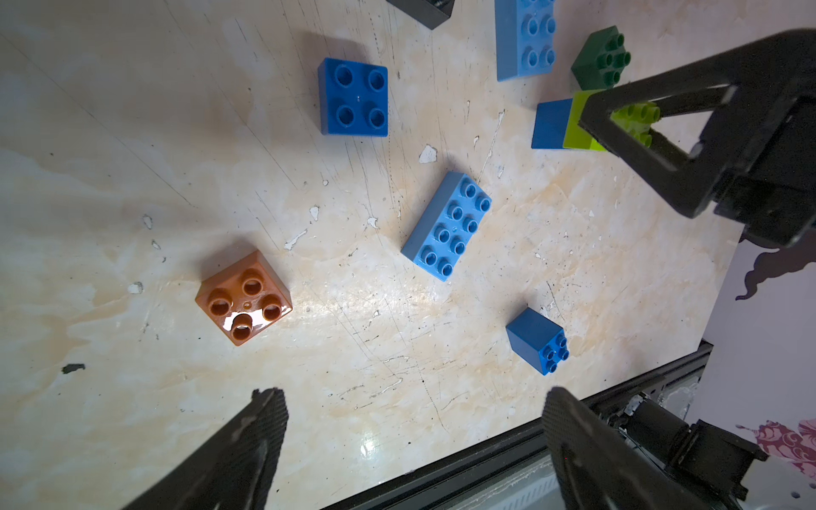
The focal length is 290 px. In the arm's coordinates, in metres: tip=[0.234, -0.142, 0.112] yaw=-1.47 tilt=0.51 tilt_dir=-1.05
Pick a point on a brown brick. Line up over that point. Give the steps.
Brown brick: pixel (244, 297)
Spot straight below the gripper: (339, 289)
Error right in the picture ≈ -0.051 m
Error up in the picture ≈ 0.014 m (measured in the arm's xy plane; from this camera angle, the point appears below the landing spot)
Picture right, in the arm's axes = (cos(yaw), sin(yaw)) = (cos(-1.47), sin(-1.47)) = (0.101, -0.995)
Picture up, in the arm's axes = (-sin(yaw), cos(yaw)) = (0.995, 0.101)
Move = error right × picture right + error up × picture up = -0.051 × (0.101, -0.995) + 0.014 × (0.995, 0.101) = (0.009, 0.052) m
New position = tip + move = (0.234, -0.142) + (0.009, 0.052) = (0.243, -0.090) m
Length of the move = √(0.009² + 0.052²) = 0.053 m
Lined up to begin with (within 0.02 m)? 0.053 ≥ 0.02, so no
